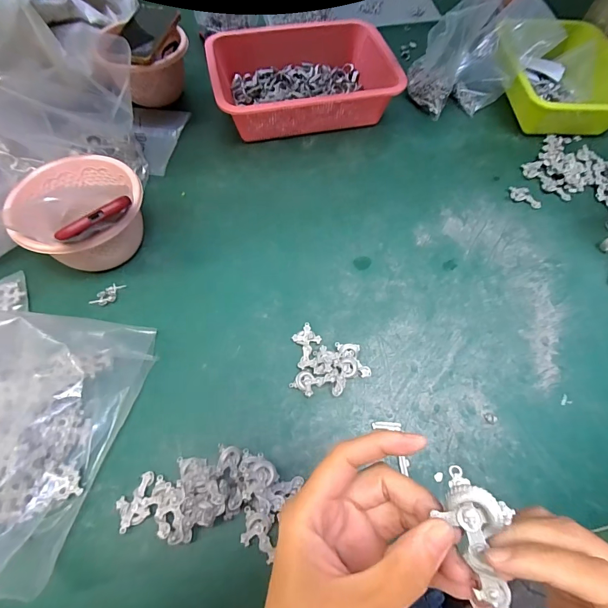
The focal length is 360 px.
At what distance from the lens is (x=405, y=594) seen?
142 mm

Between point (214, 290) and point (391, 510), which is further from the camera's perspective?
point (214, 290)

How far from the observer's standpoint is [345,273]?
19.13 inches

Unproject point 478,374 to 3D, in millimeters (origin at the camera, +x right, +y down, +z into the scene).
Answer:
(203, 81, 418)

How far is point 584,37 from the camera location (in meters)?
0.68

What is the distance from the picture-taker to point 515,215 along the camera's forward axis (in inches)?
21.44

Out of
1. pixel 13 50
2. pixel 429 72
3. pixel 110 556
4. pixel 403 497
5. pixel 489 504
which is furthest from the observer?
pixel 429 72

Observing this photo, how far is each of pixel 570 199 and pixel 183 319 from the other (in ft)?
1.97

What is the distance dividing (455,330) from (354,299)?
5.13 inches

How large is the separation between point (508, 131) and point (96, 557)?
832 mm

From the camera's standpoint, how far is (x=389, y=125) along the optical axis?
641 mm

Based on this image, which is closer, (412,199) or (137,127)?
(412,199)

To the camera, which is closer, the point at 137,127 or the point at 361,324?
the point at 361,324

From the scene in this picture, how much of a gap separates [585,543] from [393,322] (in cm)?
31.5

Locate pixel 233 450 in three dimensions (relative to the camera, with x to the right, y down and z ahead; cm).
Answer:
(-7.1, 14.8, 36.4)

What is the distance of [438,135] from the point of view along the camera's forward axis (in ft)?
2.08

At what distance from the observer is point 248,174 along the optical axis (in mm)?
572

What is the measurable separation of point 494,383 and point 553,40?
57.4cm

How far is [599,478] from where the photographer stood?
1.196 feet

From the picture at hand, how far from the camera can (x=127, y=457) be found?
36.8cm

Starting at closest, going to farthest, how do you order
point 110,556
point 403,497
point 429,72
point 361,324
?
point 403,497 → point 110,556 → point 361,324 → point 429,72

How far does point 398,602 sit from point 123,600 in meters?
0.30

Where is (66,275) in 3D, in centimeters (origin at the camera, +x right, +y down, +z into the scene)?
(-31.4, -3.8, 47.7)
